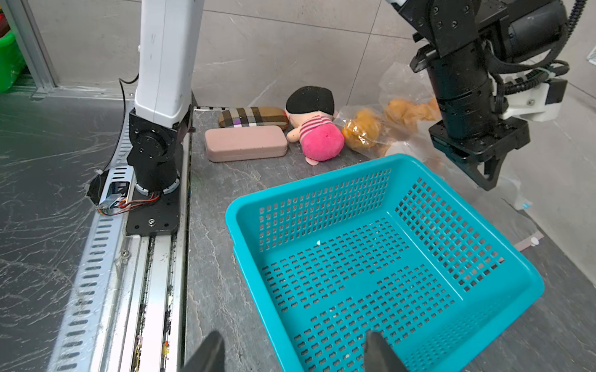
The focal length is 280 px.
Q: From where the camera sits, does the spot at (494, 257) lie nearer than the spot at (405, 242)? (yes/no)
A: Yes
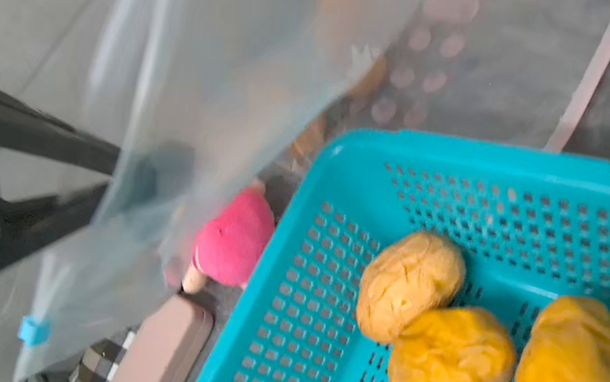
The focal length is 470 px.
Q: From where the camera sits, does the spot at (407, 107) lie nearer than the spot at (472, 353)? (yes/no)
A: No
